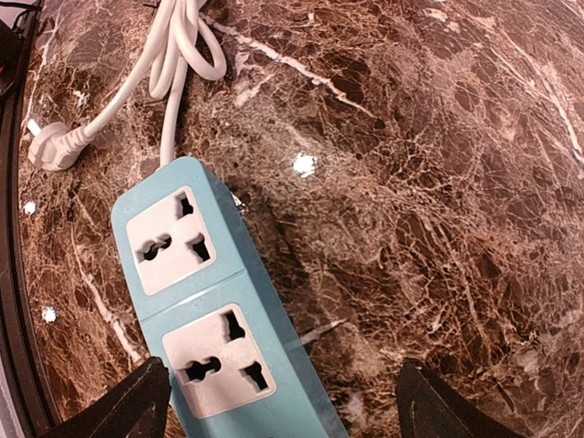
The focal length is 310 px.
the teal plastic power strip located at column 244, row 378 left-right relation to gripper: left
